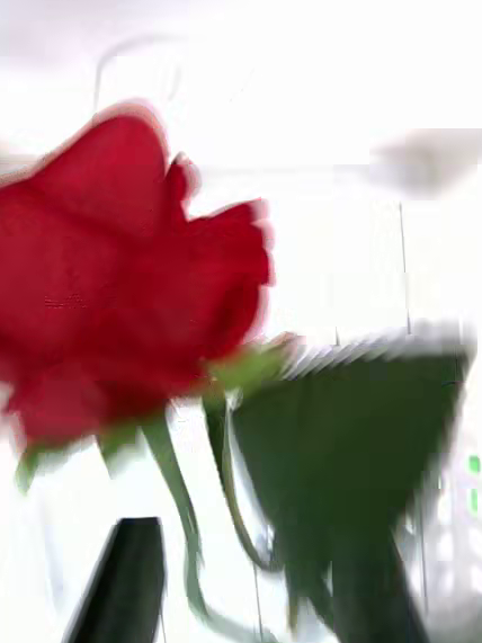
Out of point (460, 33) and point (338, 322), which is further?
point (338, 322)

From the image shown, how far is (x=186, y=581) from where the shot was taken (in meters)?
0.23

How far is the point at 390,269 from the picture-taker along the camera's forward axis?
24.6 centimetres

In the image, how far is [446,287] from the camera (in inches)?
9.70

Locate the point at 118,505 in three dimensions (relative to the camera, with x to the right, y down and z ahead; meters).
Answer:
(-0.060, 0.089, 0.216)

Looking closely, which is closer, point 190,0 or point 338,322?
point 190,0

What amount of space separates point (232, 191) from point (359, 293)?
0.09m

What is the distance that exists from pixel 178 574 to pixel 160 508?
3.8cm

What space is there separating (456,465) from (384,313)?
0.10 meters

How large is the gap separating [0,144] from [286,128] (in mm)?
127

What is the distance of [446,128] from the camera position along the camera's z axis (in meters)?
0.20

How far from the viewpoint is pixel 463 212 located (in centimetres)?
23.2

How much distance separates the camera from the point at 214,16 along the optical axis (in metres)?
0.11

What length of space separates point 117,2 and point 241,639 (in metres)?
0.29

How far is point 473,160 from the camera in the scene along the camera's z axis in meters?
0.22

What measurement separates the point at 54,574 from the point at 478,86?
0.28 m

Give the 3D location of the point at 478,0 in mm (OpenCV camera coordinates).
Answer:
(66, -90, 120)

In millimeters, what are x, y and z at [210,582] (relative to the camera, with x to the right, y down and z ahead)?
(-16, 137, 233)

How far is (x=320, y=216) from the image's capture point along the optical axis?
0.763ft

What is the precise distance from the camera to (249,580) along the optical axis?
0.785ft

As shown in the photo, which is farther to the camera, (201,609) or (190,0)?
(201,609)
